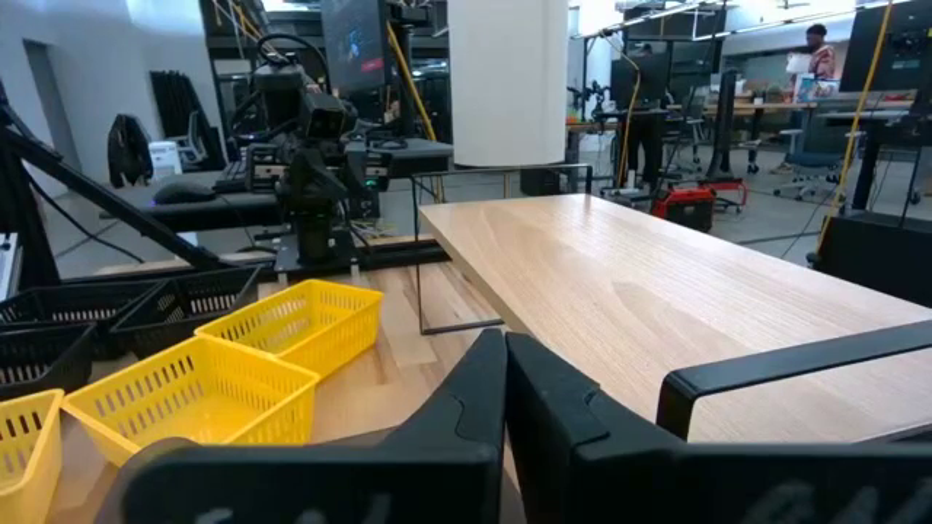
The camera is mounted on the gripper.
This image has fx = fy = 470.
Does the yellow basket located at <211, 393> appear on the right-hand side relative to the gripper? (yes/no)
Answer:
No
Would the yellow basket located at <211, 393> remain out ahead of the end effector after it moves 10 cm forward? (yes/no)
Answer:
Yes
